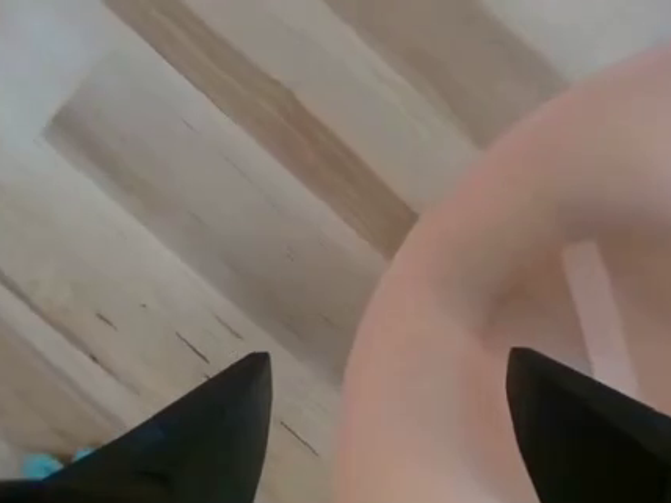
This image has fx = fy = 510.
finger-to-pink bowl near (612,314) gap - 9.5 centimetres
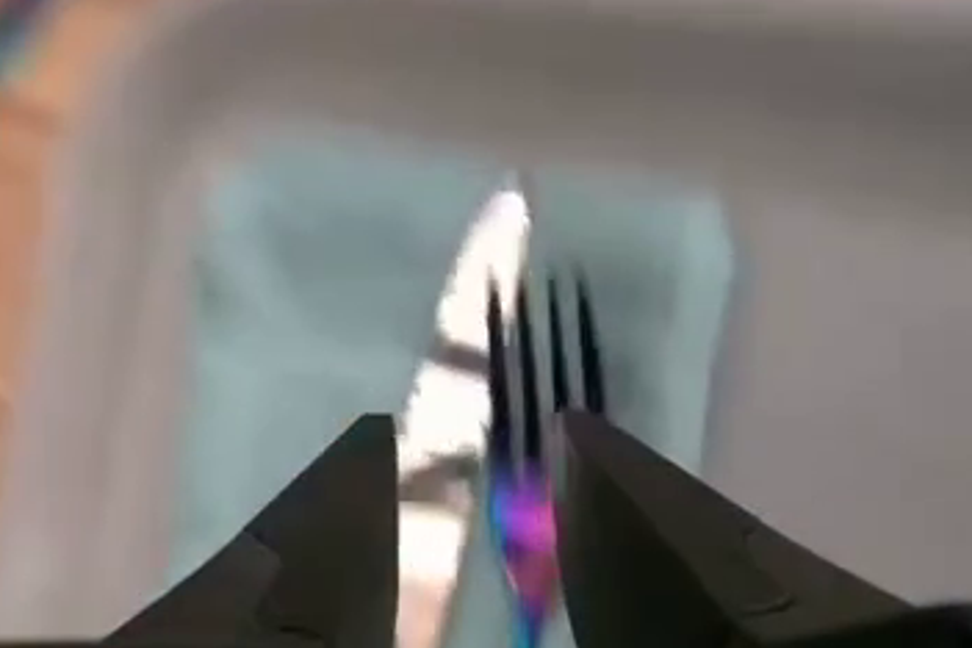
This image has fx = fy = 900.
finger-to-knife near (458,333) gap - 8.4 centimetres
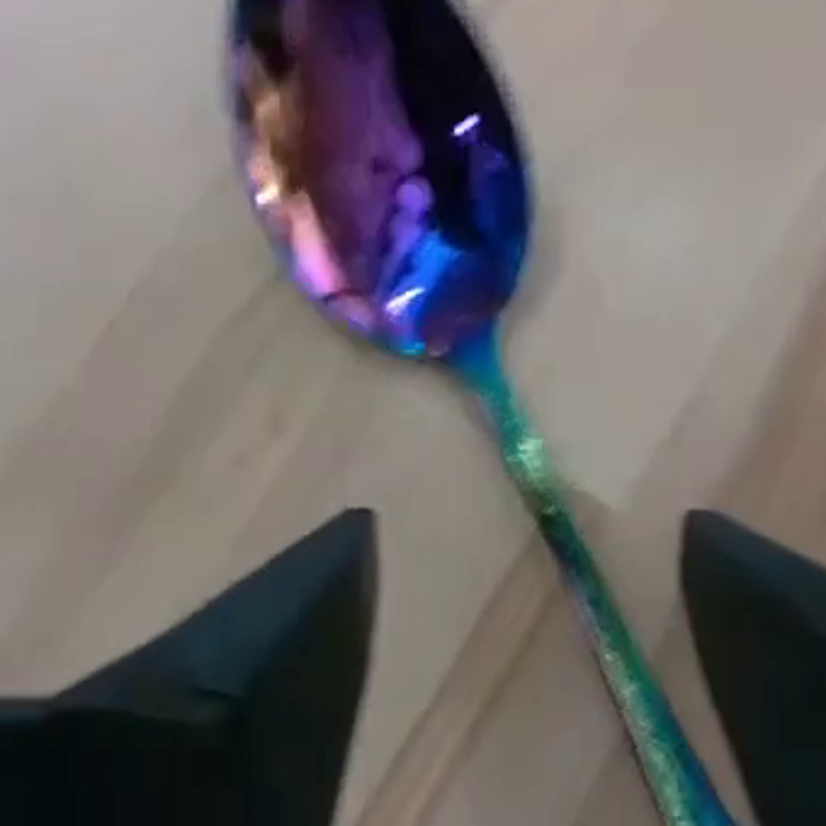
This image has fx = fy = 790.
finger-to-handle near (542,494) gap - 2.3 centimetres
